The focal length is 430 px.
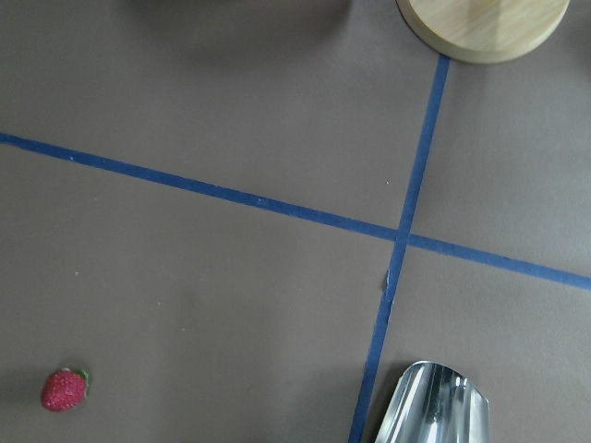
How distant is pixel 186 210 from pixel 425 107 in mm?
219

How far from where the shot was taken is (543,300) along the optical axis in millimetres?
350

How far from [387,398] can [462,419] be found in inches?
2.29

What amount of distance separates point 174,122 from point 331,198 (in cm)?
14.8

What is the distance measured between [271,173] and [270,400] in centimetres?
18.7

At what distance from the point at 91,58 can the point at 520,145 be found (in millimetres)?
371

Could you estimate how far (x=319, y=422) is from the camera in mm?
348

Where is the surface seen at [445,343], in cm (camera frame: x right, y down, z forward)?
(12.2, 10.1, 34.9)

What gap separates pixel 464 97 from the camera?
360 mm

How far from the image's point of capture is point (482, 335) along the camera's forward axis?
34.9 centimetres

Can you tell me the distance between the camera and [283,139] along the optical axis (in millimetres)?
361

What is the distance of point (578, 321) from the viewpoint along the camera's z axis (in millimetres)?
349

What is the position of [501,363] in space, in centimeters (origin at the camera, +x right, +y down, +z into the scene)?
(16.7, 11.7, 34.8)

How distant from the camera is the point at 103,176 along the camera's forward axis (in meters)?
0.361

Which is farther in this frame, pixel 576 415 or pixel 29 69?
pixel 29 69

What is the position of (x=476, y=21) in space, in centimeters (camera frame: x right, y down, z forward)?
(14.9, -16.4, 35.2)

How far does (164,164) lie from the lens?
36.1cm

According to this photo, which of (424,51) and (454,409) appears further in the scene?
(424,51)

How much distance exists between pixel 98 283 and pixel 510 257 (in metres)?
0.342

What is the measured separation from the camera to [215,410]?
34.9 centimetres
